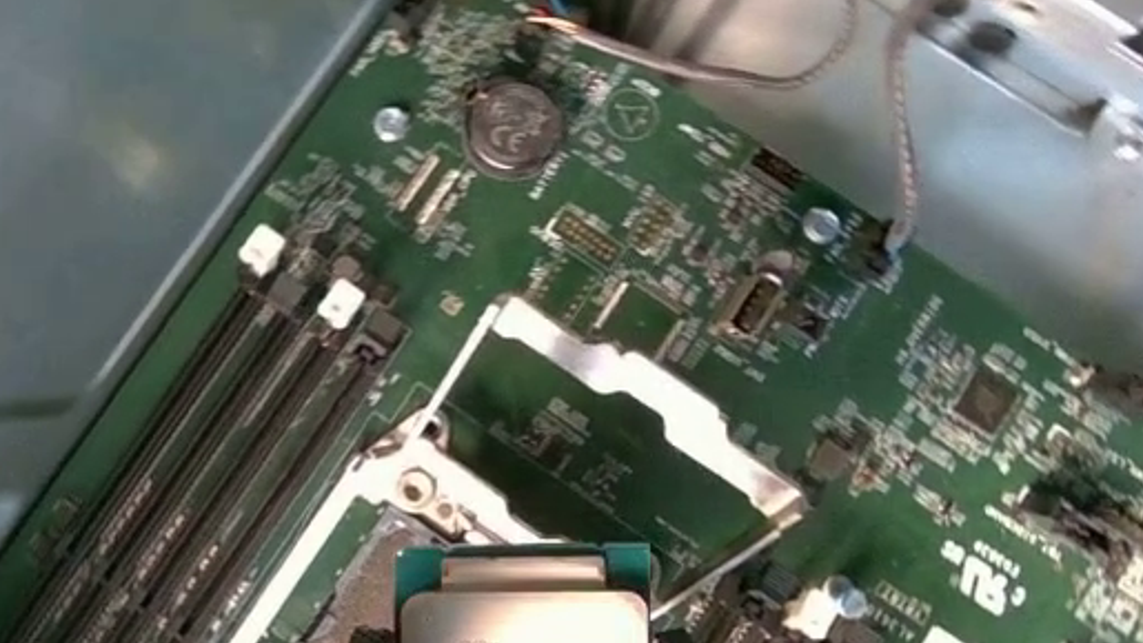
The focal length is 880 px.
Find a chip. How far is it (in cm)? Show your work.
Position in the image: (988, 400)
Edges: (971, 425), (1003, 377)
Span in the image = sqrt((1003 - 971)**2 + (425 - 377)**2) = 58 px
True span ~ 1.3 cm
Distance = focal length * true span / span in the image = 880 * 1.3 / 58 = 19.7 cm
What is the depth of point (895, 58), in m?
0.218
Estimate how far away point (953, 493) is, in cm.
19.4
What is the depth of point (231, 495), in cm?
18.9
